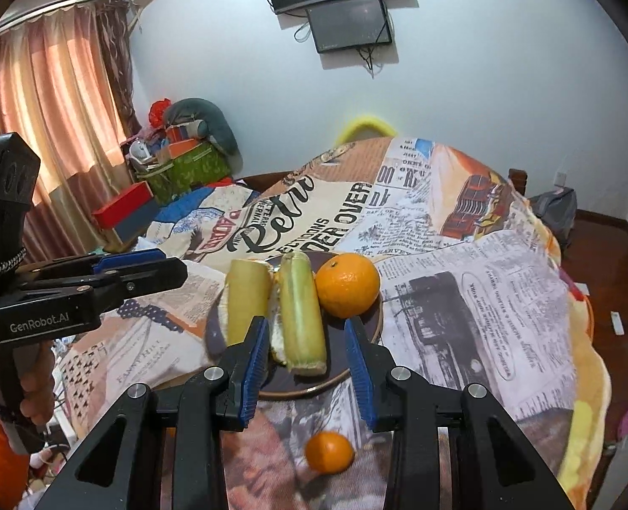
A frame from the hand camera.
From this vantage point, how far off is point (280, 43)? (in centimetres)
Its depth is about 111 centimetres.
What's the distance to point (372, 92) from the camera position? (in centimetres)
That's 117 centimetres.
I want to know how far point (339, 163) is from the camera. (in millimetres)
589 millimetres from the camera.
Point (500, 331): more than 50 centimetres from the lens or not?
no
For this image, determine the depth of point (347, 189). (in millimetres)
524 millimetres or so.
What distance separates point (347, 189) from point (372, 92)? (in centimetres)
Roughly 101 centimetres.
